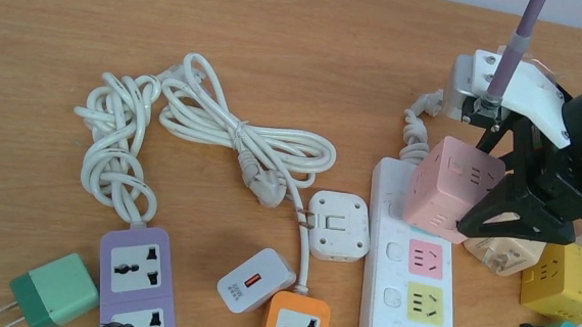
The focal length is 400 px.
> Going by the image alone, is the green charger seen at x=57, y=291 on the right or the left of the white square adapter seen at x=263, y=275?
left
> Is the white square adapter less broad than 5cm?
yep
